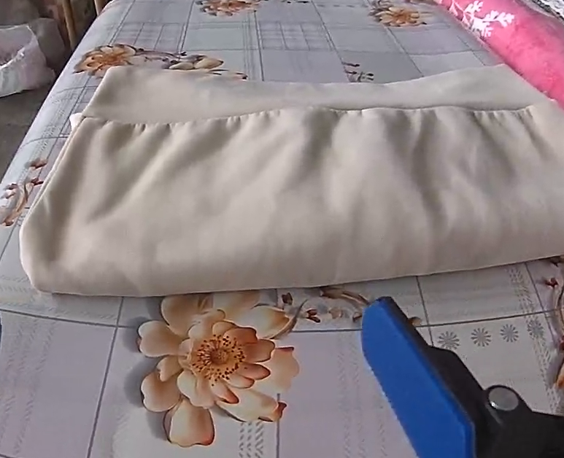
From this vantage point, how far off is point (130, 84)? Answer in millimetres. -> 387
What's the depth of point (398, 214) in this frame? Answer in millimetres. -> 280
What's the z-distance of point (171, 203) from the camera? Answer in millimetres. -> 295
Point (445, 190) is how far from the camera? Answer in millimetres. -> 301
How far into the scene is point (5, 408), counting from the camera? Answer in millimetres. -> 210
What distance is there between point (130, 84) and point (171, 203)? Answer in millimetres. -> 163
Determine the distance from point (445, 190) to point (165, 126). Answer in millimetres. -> 223
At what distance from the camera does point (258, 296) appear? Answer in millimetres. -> 286
